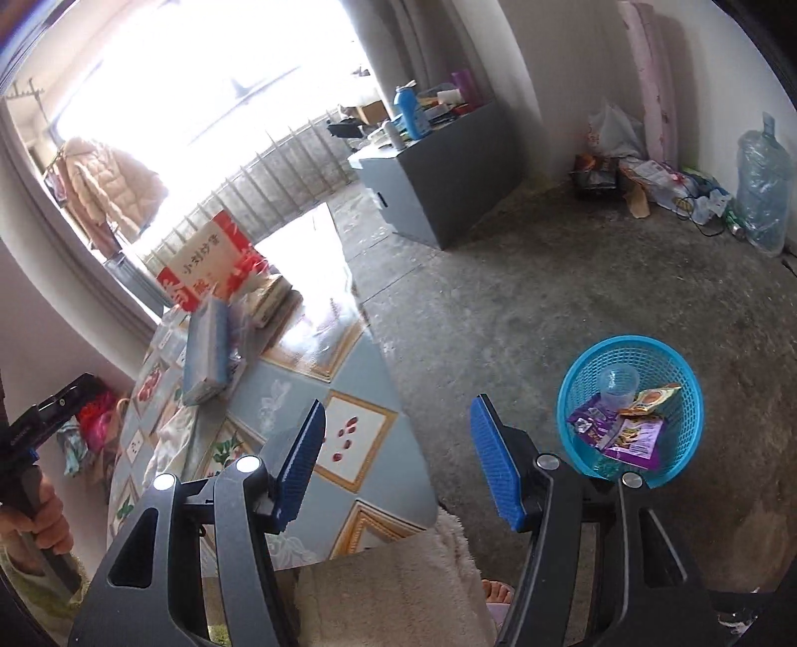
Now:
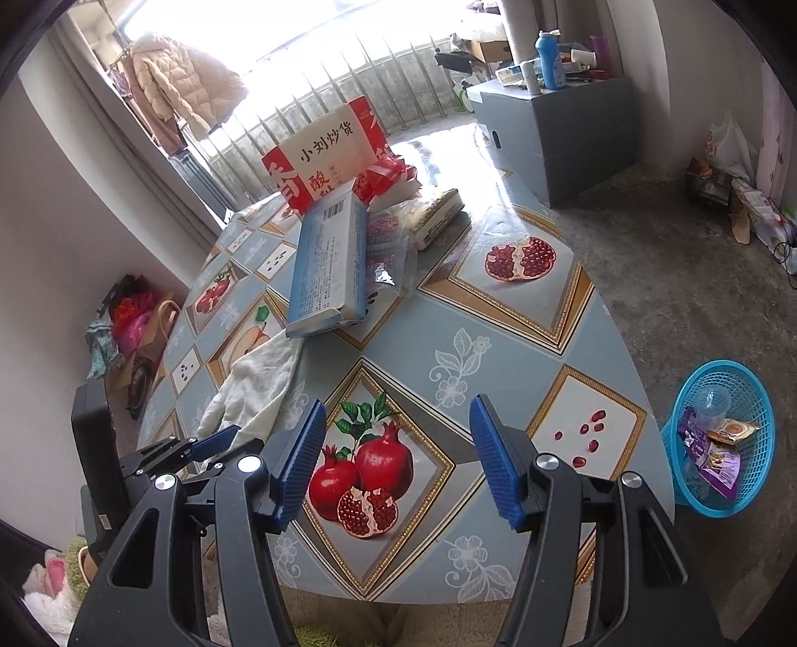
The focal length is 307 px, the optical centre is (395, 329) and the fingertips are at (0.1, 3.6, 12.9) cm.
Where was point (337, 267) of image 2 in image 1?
[204, 352]
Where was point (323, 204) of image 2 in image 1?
[201, 305]
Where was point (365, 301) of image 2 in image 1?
[227, 372]
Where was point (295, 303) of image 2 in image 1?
[186, 381]
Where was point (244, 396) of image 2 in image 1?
[167, 452]
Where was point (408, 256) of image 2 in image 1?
[249, 334]
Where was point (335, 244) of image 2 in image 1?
[203, 335]
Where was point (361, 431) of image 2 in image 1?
[225, 459]
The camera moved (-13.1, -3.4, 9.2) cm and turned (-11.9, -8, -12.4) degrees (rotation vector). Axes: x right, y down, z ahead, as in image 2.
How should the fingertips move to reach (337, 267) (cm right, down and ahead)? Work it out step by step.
Same point in image 1: (204, 352)
Lens distortion: too large to triangulate
Estimated depth ~ 25.2 cm
Right of the camera ~ -4.9 cm
Down from the camera ~ -5.2 cm
From the fingertips = (right, down, depth) - fingertips = (-4.9, -5.2, 25.2) - (0.1, 3.6, 12.9) = (-5.0, -8.8, 12.3) cm
Between the fingers? no
